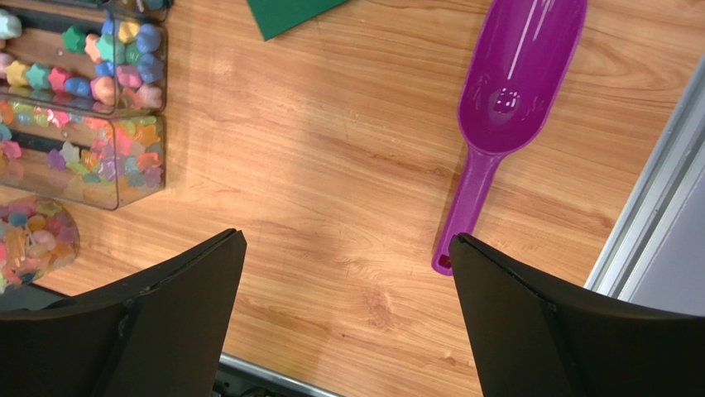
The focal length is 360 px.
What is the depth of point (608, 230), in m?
0.287
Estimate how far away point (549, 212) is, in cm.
29.2
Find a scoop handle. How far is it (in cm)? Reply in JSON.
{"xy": [481, 163], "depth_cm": 25.2}
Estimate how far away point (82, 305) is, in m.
0.070
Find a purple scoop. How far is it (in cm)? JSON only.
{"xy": [529, 35], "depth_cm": 22.8}
